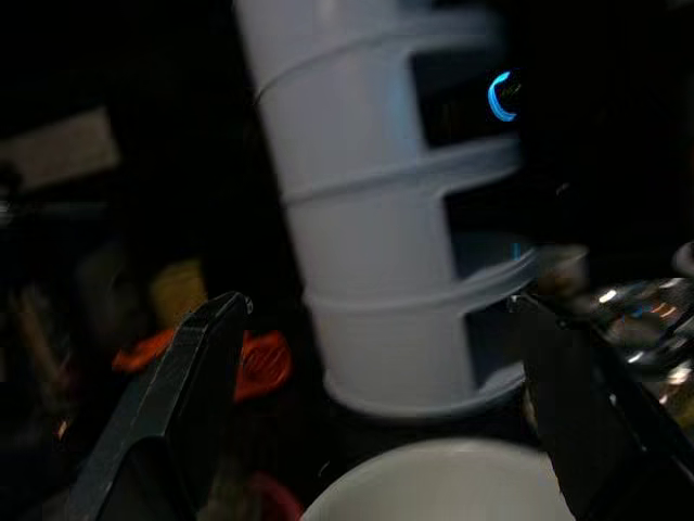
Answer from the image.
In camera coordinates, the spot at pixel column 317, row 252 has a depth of 15.9 inches.
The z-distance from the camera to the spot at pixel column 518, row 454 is 9.4 inches.
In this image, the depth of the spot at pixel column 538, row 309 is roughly 3.7 inches.
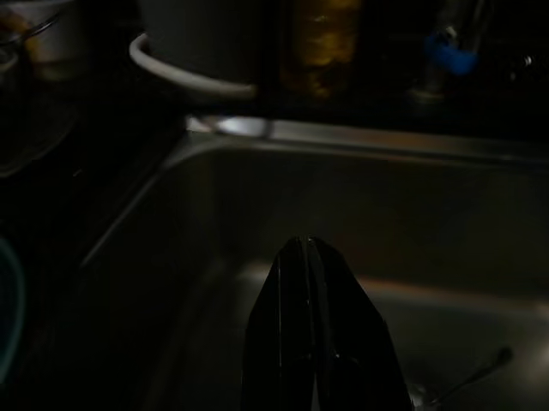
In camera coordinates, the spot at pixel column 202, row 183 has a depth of 13.6 inches.
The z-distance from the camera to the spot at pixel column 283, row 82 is 15.5 inches.
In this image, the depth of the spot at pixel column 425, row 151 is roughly 12.7 inches.
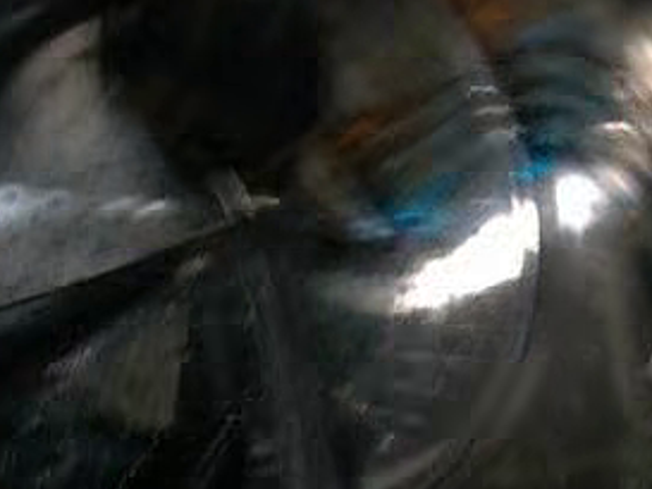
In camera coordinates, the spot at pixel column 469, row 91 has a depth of 7.6 inches.
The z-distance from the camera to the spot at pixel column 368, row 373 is 7.0 inches.
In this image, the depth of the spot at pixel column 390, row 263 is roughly 7.4 inches.
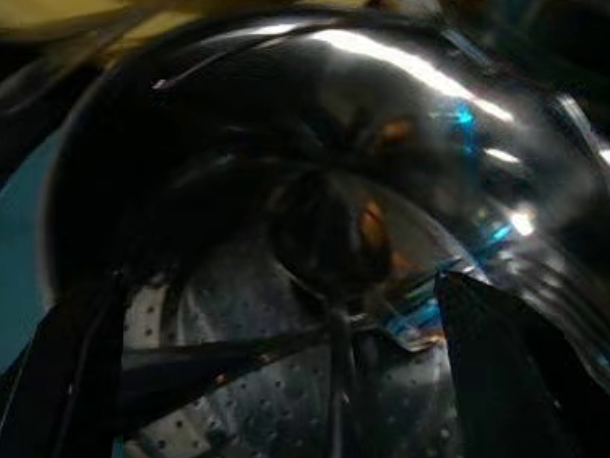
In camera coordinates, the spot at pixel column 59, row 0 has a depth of 10.2 inches.
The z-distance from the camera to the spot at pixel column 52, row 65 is 9.2 inches.
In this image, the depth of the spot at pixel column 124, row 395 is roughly 4.9 inches.
